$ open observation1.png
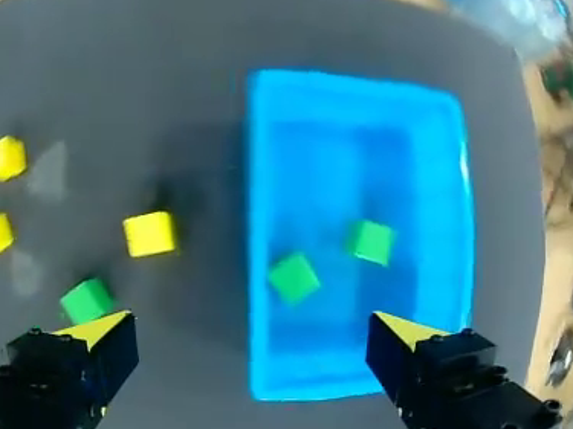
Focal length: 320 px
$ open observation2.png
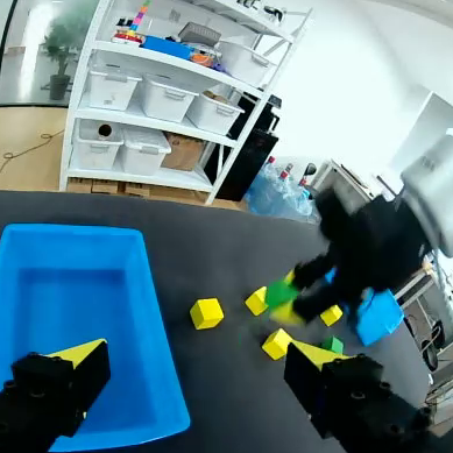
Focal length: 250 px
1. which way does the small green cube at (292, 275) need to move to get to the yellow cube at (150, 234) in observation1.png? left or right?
left
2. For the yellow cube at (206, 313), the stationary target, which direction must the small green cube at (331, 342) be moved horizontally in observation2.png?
left
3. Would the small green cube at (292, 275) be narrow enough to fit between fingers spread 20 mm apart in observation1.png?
nope
